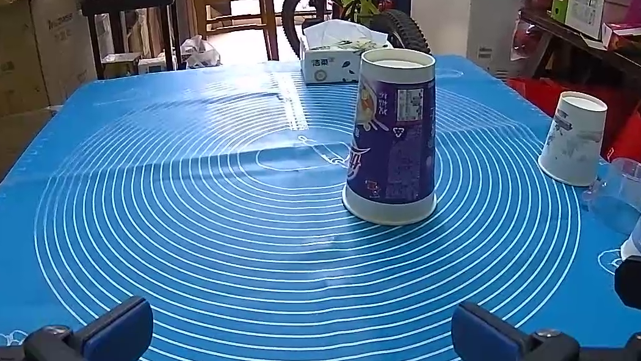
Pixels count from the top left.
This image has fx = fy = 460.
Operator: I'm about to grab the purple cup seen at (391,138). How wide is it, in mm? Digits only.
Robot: 64
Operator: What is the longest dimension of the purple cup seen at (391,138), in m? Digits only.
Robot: 0.142
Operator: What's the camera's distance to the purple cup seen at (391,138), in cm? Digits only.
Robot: 32.9
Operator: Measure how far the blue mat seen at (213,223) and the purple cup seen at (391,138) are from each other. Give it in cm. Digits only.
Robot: 15.7
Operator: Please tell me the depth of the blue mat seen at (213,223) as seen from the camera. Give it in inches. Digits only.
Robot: 14.4
